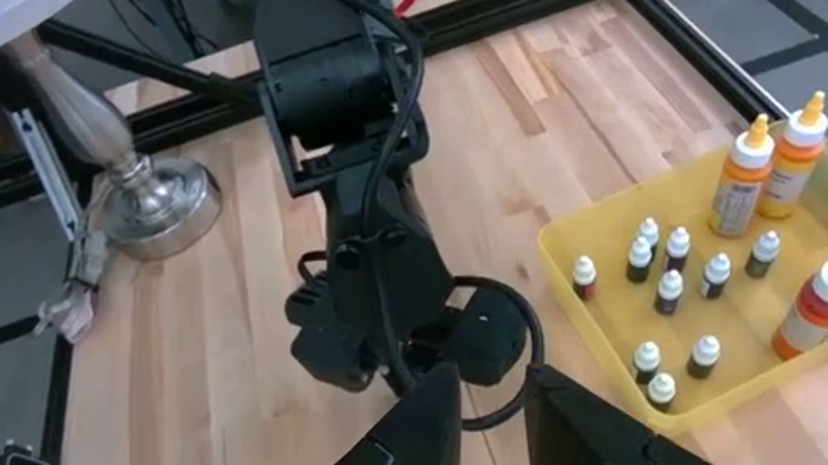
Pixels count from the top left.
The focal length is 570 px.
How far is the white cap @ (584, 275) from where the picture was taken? The white cap @ (584, 275) sits about 47.0 cm away.
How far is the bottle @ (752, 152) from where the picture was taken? The bottle @ (752, 152) sits about 43.2 cm away.
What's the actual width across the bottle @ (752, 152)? I'd estimate 3.4 cm.
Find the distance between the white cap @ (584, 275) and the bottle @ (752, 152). My estimate is 15.6 cm.
